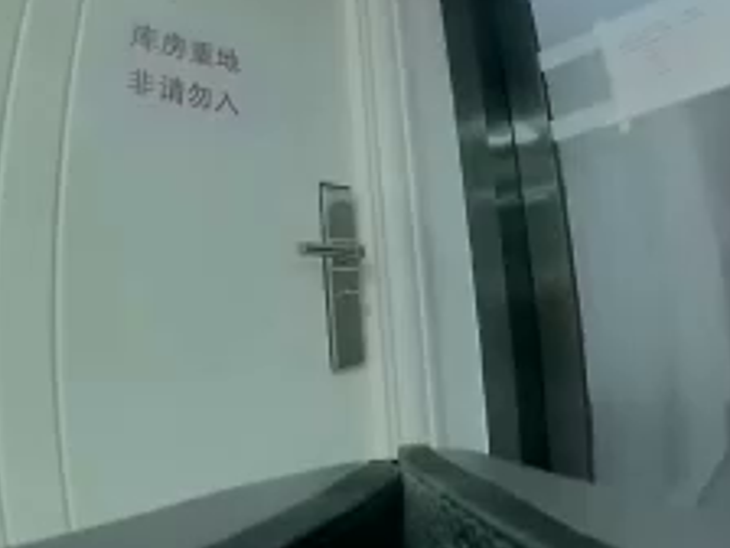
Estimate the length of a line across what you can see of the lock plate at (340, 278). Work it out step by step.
Real size ~ 33.8 cm
Opposite edges: (330, 184), (336, 369)
Apparent size = sqrt((336 - 330)**2 + (369 - 184)**2) = 185 px
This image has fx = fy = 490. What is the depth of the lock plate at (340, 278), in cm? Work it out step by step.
Distance from the camera = focal length * real size / apparent size = 490 * 33.8 / 185 = 89.5 cm
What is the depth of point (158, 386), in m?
0.62
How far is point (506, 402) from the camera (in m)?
1.02
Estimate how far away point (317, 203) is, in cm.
88.2
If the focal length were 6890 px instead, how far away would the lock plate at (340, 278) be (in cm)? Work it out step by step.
Distance from the camera = focal length * real size / apparent size = 6890 * 33.8 / 185 = 1258.8 cm
